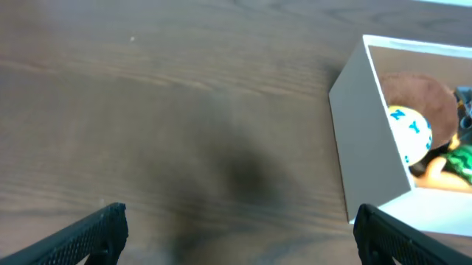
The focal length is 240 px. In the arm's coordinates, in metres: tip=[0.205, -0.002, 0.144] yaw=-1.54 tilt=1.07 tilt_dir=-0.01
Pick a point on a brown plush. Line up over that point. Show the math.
Brown plush: at (411, 90)
Where the gripper would land: (222, 263)
Gap right in the image ~ 0.194 m
Gap up in the image ~ 0.158 m
Image right, in the arm's axes = (cos(yaw), sin(yaw)) = (cos(-1.54), sin(-1.54)) = (0.031, -1.000)
Image up, in the arm's axes = (-sin(yaw), cos(yaw)) = (1.000, 0.031)
Move = gap right * image right + gap up * image up = 0.194 * (0.031, -1.000) + 0.158 * (1.000, 0.031) = (0.164, -0.189) m
Target = tip + move = (0.205, -0.002) + (0.164, -0.189) = (0.369, -0.191) m
Length of the move = sqrt(0.164**2 + (-0.189)**2) = 0.250 m
Already lined up (within 0.02 m)? 0.250 >= 0.02, so no
